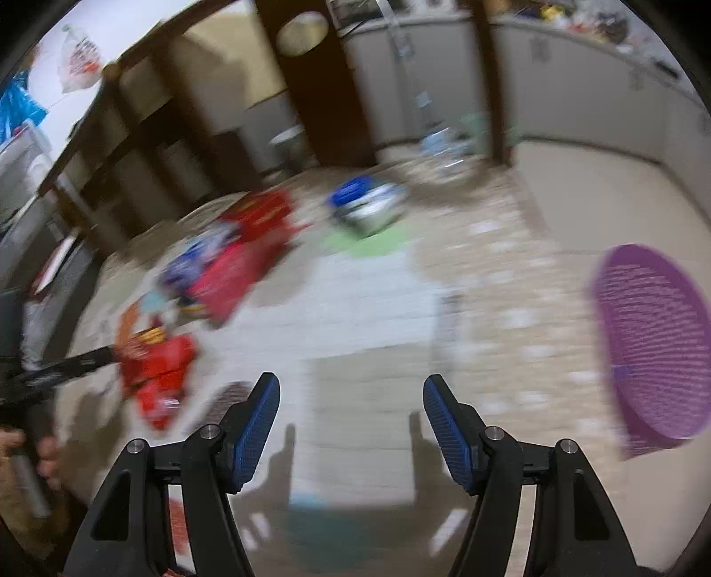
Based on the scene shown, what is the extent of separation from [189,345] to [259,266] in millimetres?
106

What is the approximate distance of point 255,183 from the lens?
396 mm

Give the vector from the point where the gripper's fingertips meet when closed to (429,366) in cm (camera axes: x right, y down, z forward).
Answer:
(4.9, 0.2, 3.6)

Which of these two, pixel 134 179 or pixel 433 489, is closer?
pixel 433 489

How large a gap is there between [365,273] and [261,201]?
0.124 meters

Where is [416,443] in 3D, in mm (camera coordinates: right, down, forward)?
(37, 78, 138)

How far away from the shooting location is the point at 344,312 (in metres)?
0.213

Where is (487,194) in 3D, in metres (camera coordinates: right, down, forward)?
(0.146, -0.119, 0.250)

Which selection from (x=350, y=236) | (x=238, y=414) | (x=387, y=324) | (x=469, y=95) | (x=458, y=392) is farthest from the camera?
(x=469, y=95)

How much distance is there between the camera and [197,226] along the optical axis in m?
0.383

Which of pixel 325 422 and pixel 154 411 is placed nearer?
pixel 325 422

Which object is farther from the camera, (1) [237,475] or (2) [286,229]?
(2) [286,229]

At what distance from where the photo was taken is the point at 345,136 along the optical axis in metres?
0.278

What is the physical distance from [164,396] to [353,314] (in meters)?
0.184

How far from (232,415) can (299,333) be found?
0.434 feet

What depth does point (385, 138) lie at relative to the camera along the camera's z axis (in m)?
1.350

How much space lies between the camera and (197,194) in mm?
377

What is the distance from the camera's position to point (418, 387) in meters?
0.160

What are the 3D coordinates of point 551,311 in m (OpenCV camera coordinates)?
(0.140, 0.004, 0.153)

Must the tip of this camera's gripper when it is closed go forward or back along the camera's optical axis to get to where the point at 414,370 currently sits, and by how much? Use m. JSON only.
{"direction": "forward", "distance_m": 0.038}

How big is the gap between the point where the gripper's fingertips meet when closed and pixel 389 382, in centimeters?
4.7

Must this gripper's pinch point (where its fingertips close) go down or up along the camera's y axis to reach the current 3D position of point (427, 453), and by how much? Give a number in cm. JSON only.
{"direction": "down", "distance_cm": 4.6}

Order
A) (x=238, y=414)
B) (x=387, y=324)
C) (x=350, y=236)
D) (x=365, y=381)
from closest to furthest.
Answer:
(x=238, y=414)
(x=365, y=381)
(x=387, y=324)
(x=350, y=236)

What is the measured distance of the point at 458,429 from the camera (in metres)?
0.079

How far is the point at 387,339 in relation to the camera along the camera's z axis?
0.188 metres

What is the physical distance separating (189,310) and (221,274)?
72 millimetres

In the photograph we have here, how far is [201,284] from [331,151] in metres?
0.219
